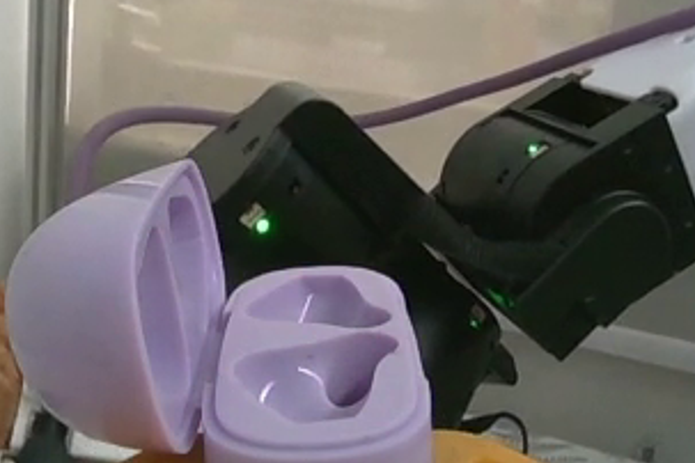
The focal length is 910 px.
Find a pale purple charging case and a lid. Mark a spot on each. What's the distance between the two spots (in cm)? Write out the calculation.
Pale purple charging case: at (299, 370), depth: about 8.1 cm
Lid: at (115, 287), depth: about 7.6 cm
Offset in the image plane: about 1.7 cm
Depth offset = 8.1 - 7.6 = 0.5 cm
Straight-line distance = sqrt(offset in the image plane^2 + depth offset^2) = sqrt(1.7^2 + 0.5^2) = 1.8 cm
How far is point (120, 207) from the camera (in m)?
0.084
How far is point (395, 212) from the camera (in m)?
0.282
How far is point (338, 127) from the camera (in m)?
0.272
